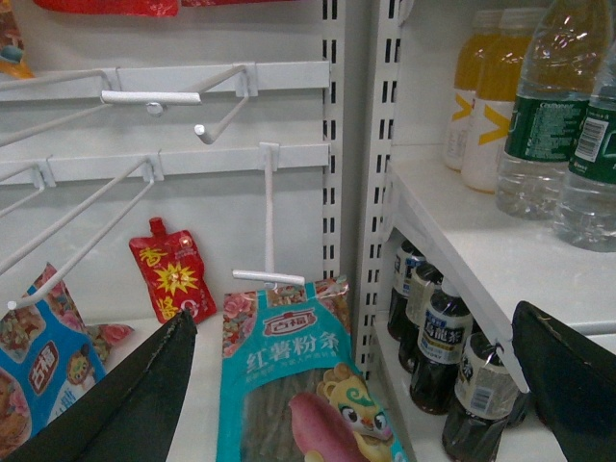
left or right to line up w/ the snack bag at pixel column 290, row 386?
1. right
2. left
2. left
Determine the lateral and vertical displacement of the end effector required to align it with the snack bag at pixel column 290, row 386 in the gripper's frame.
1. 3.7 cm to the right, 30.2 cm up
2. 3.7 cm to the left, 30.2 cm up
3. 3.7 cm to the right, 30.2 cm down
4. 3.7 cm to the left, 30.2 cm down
4. 3.7 cm to the left, 30.2 cm down
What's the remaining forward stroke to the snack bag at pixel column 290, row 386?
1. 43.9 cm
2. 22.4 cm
2. 22.4 cm
